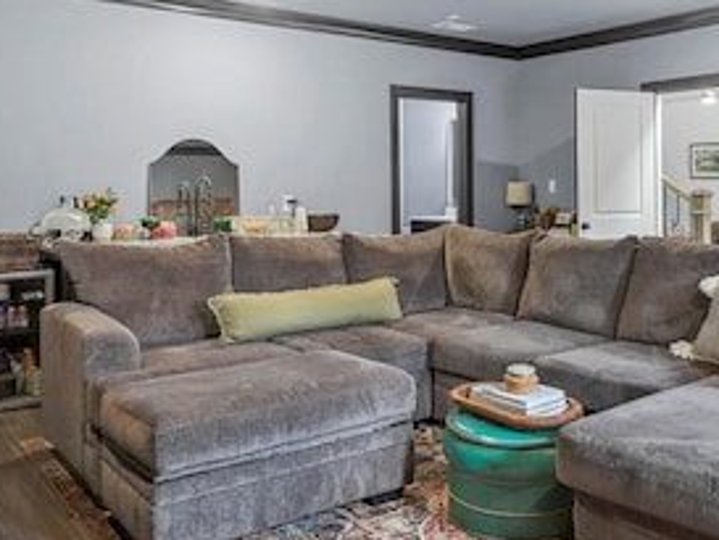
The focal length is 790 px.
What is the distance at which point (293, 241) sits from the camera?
4510 mm

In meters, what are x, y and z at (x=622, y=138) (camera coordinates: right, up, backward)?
(2.12, 1.06, -6.08)

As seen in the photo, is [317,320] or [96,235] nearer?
[317,320]

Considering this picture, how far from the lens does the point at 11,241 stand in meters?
4.68

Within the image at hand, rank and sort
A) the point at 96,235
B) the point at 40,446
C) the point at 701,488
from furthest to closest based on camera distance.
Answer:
1. the point at 96,235
2. the point at 40,446
3. the point at 701,488

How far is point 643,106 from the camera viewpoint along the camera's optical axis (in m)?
6.13

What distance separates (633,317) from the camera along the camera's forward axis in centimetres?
377

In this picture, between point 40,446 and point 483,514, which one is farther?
point 40,446

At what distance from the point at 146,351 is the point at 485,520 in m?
1.80

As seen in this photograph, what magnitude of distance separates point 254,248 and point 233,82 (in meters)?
2.01

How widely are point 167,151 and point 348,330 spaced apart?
2239 millimetres

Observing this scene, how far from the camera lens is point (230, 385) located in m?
3.00

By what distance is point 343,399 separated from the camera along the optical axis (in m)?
3.01

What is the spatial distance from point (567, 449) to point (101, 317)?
2077 mm

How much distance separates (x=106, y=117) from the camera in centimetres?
537

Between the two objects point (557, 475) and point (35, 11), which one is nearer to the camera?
point (557, 475)

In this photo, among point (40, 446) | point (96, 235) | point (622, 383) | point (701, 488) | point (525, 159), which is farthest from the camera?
point (525, 159)

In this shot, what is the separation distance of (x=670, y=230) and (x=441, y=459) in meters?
6.48

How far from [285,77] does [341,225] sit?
1254mm

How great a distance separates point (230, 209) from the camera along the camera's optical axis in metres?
5.96

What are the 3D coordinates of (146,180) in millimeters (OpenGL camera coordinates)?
(-1439, 639, -5591)

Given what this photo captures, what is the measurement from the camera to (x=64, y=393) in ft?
11.6

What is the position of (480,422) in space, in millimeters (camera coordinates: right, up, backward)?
(446, -537, -2881)
